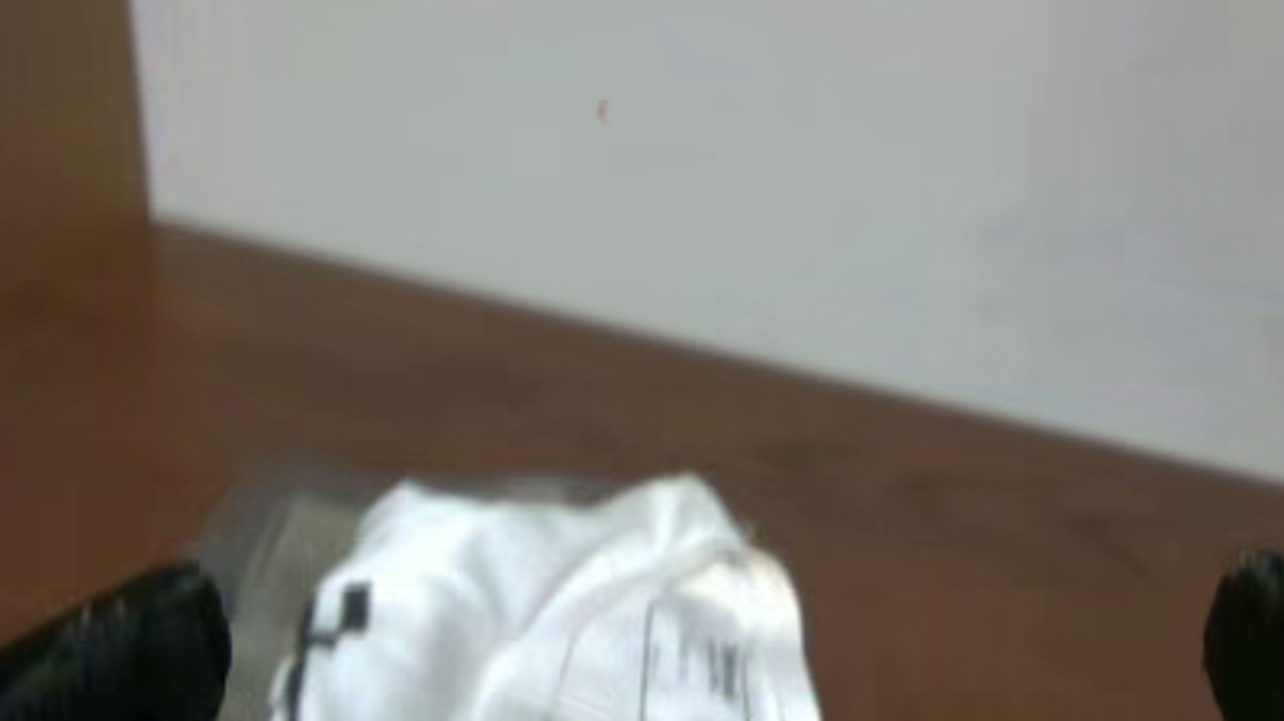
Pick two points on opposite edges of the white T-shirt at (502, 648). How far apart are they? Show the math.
True size: about 18.8 cm
Edge pixels: (300, 648), (799, 648)
Size in pixels = 799 - 300 = 499 px
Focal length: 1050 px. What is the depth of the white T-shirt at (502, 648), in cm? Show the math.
Depth = focal length * true size / size in pixels = 1050 * 18.8 / 499 = 39.6 cm
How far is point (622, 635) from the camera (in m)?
0.41
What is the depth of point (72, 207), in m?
0.73
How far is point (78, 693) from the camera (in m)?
0.07
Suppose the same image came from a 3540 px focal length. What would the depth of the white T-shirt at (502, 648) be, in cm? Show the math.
Depth = focal length * true size / size in pixels = 3540 * 18.8 / 499 = 133.4 cm
